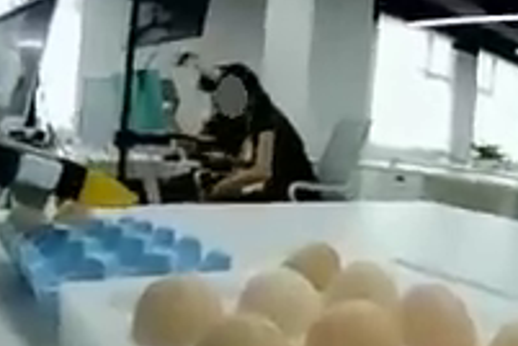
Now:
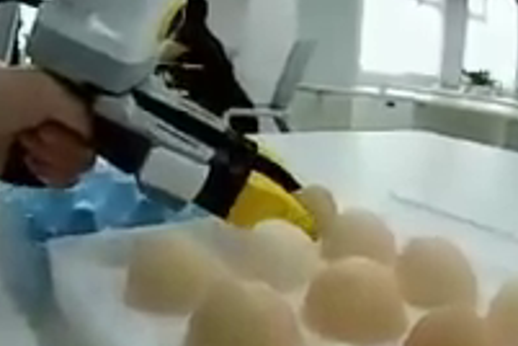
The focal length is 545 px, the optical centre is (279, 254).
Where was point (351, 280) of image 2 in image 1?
[351, 320]
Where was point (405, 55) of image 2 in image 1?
[415, 129]
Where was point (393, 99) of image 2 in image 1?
[402, 173]
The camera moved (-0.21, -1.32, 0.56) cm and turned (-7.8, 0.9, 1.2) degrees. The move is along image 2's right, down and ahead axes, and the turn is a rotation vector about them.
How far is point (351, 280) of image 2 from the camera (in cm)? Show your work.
Same point in image 1: (351, 320)
Lens distortion: small
With the camera's turn undone = (351, 320) rotated by (7.8, -0.9, -1.2) degrees = (342, 244)
Shift in y = 244 - 280 = -36 px
Pixels from centre = 244 - 254 = -10 px
Depth = (focal length * move down - pixels from centre * move ahead) / shift = (545 * (-1.32) - (-10) * 0.56) / (-36) = (-719.4 - (-5.6)) / (-36) = -713.8 / (-36) = 19.8 cm
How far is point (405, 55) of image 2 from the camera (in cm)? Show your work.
Same point in image 1: (415, 129)
Lens distortion: too large to triangulate
Depth ≈ 574.0 cm
